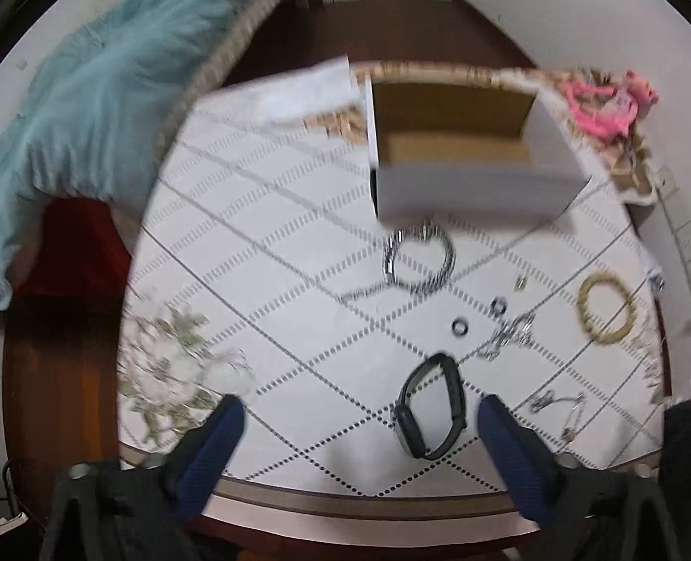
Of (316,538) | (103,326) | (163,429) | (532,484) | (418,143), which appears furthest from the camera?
(103,326)

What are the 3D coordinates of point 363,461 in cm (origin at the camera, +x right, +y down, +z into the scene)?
(1.2, 12.8, 18.9)

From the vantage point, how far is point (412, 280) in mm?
233

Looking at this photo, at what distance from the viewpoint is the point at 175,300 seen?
0.828 feet

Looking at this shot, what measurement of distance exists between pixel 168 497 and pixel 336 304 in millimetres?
187

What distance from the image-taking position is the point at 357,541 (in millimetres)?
164

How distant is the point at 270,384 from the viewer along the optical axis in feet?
0.71

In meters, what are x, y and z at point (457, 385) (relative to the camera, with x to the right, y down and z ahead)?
(0.078, 0.073, 0.194)

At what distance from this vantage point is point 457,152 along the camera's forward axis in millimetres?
272

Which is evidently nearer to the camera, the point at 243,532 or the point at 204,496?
the point at 204,496

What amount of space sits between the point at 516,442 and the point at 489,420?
18mm

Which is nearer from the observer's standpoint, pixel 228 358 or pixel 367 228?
pixel 228 358

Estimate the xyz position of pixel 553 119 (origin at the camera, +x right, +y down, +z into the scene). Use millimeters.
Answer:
(186, -155, 202)

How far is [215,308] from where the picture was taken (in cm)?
24.4

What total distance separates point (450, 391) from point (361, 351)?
0.07m

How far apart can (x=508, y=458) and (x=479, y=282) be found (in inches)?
6.72

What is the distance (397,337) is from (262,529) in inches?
7.49

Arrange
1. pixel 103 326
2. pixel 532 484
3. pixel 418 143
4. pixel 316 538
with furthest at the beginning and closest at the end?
pixel 103 326 → pixel 418 143 → pixel 316 538 → pixel 532 484

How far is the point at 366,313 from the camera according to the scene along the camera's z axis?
227 mm

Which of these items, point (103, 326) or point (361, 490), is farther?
point (103, 326)

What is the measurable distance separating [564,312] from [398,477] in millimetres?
189

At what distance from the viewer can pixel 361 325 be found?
22.5 cm

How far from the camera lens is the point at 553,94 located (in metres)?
0.31
